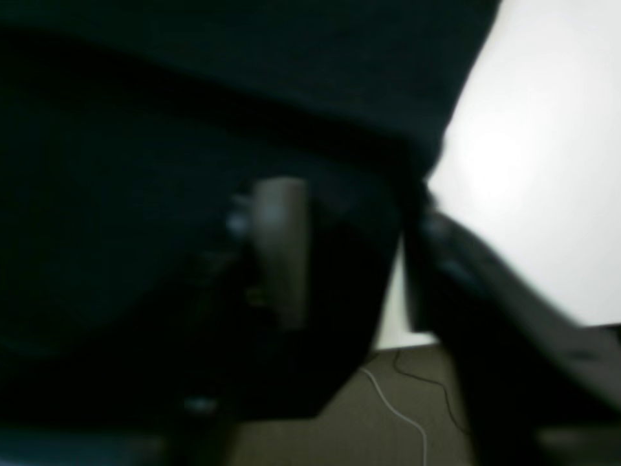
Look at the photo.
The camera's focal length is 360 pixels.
The camera sees point (x=373, y=408) at a depth of 79cm.
Seen from the camera, point (x=257, y=72) lies at a depth of 12cm.
From the lens, point (x=353, y=428) is about 78cm away.
The distance separating point (x=353, y=428) and point (x=373, y=408) is roughly 6cm.
From the lens, point (x=567, y=288) is about 12cm away.
Point (x=33, y=177) appears at a camera distance of 12cm.
